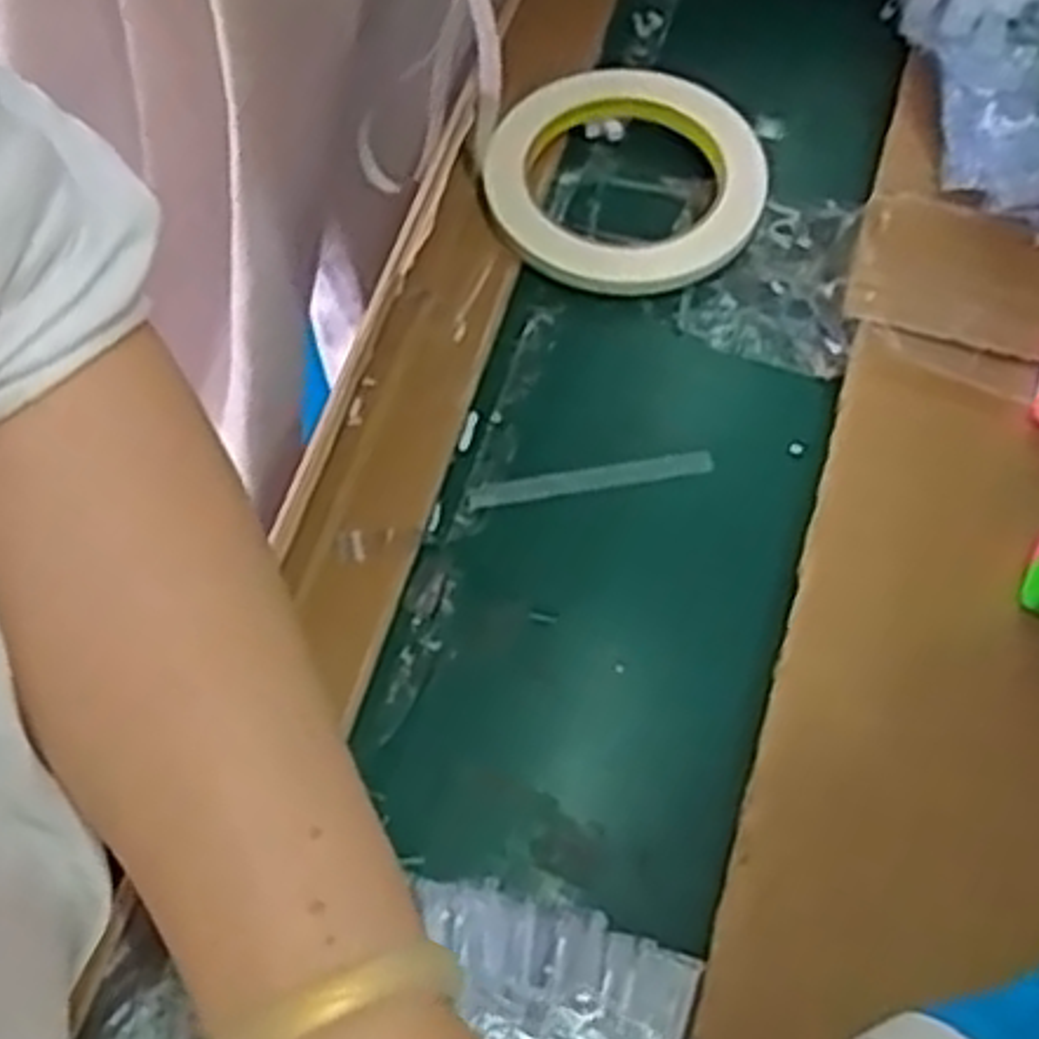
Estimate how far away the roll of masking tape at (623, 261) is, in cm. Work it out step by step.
Opposite edges: (478, 182), (769, 182)
Actual size ~ 11.9 cm
Size in pixels = 769 - 478 = 291 px
Focal length ~ 1350 px
Depth = focal length * actual size / size in pixels = 1350 * 11.9 / 291 = 55.2 cm
